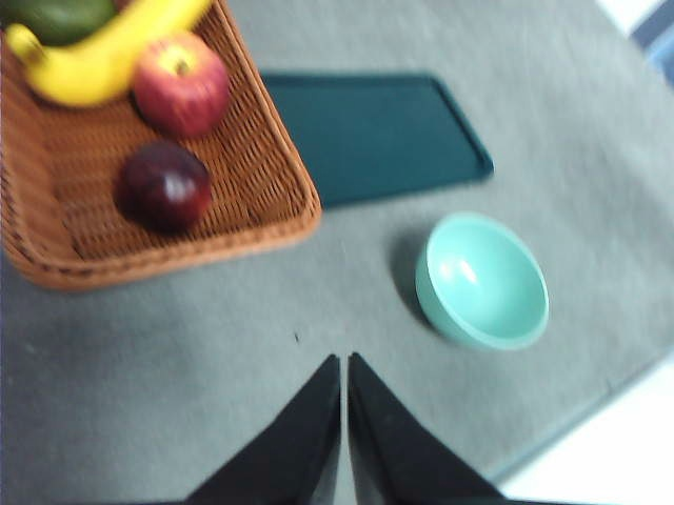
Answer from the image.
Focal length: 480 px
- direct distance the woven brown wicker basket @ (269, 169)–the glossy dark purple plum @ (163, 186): 9.2 centimeters
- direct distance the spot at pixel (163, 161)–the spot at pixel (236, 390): 16.1 centimeters
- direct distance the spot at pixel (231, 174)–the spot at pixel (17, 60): 17.3 centimeters
